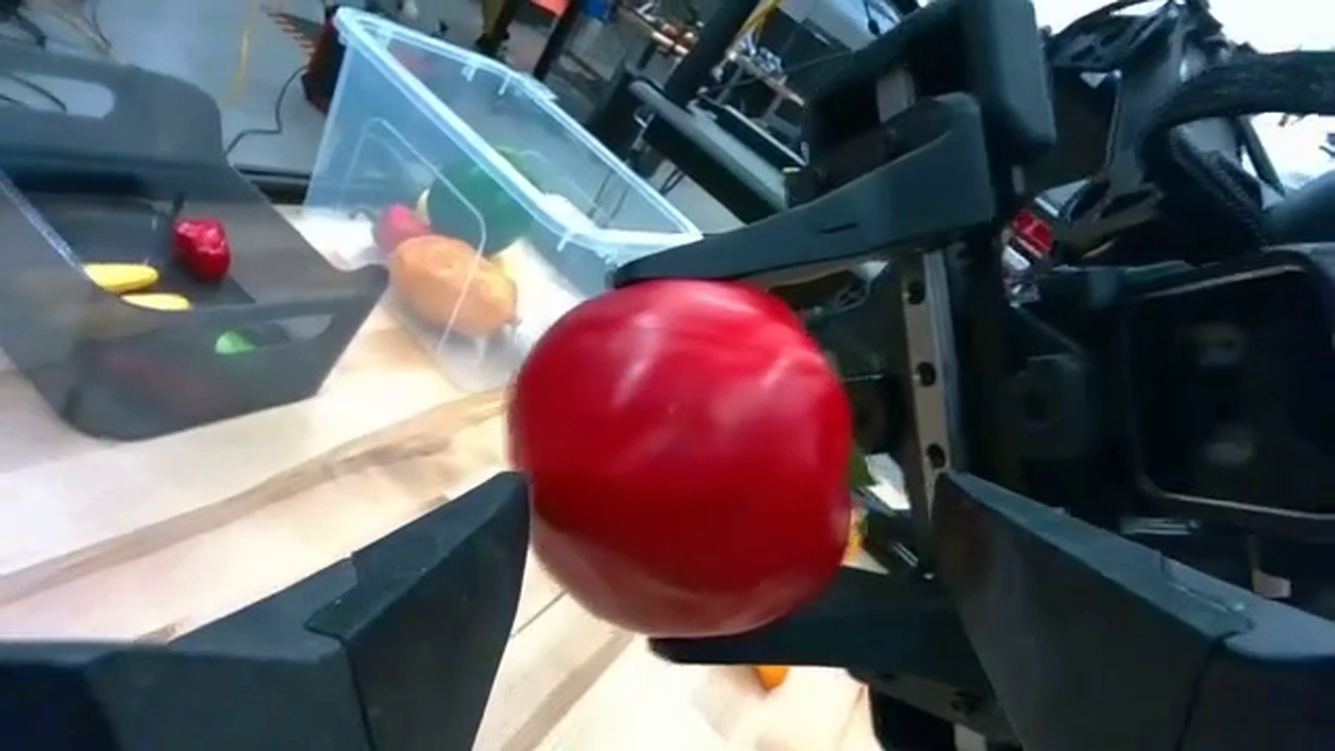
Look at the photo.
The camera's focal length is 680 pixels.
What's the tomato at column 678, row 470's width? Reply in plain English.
To grasp the tomato at column 678, row 470, the gripper must open about 5.6 centimeters.
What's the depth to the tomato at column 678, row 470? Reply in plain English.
The camera sees the tomato at column 678, row 470 at a depth of 10.0 centimeters.
